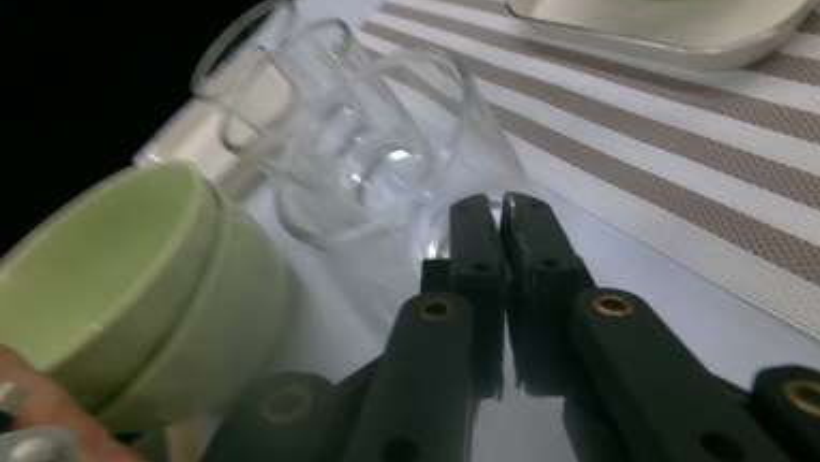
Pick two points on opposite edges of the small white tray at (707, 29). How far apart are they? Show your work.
True span ≈ 14.2 cm
Edges: (509, 9), (810, 9)
Span in the image = 810 − 509 = 301 px
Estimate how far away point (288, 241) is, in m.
0.280
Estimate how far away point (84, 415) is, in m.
0.133
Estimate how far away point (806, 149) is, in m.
0.157
